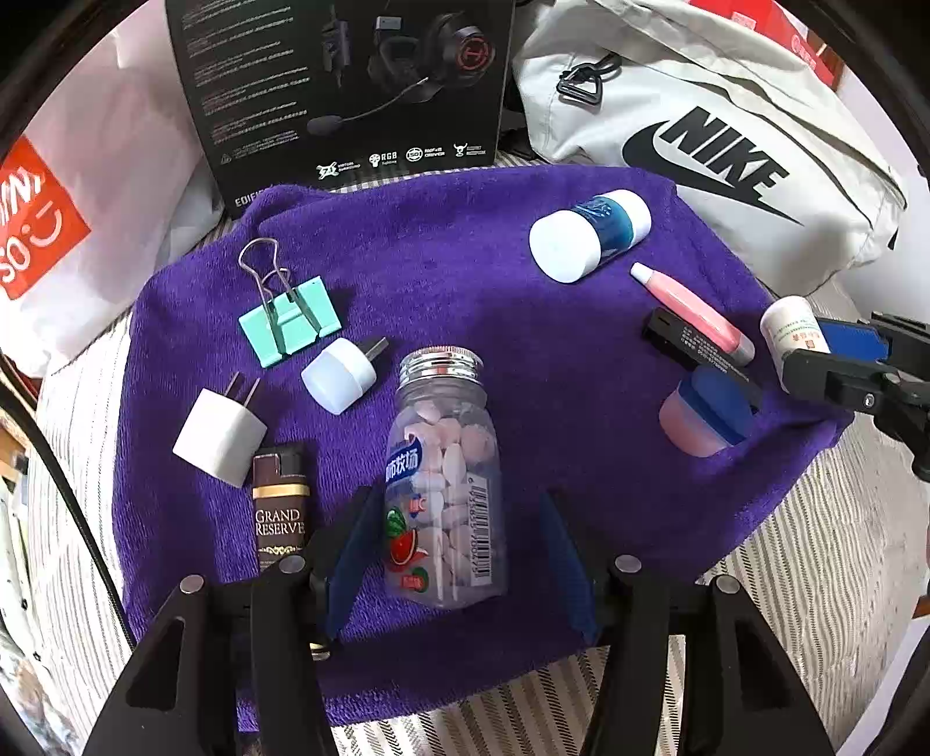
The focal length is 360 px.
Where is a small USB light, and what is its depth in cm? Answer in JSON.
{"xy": [343, 373], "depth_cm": 12.3}
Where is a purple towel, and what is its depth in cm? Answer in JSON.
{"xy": [465, 262], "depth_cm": 17.5}
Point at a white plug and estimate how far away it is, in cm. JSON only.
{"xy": [221, 434], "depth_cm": 10.6}
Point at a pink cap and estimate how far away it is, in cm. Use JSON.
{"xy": [692, 431], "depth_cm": 12.2}
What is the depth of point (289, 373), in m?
0.144
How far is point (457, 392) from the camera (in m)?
0.112
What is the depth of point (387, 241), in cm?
17.2
